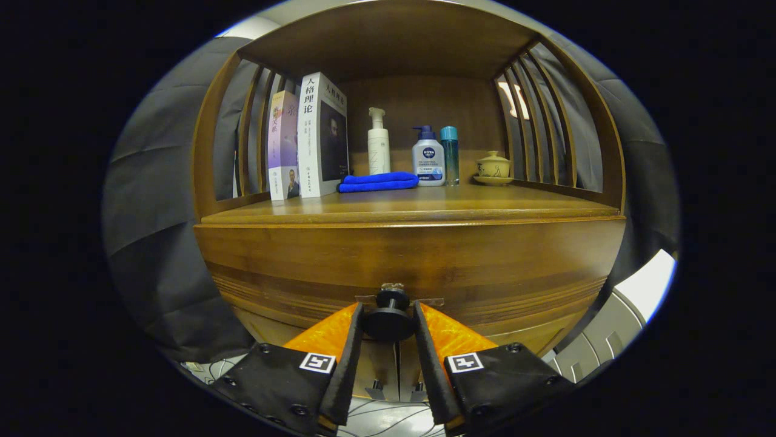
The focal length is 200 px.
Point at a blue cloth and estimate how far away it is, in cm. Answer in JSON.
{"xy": [389, 181], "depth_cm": 32.8}
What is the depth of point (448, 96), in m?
0.40
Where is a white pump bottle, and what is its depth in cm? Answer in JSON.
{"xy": [378, 149], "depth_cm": 36.0}
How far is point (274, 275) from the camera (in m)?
0.17
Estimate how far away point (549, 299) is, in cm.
14.9
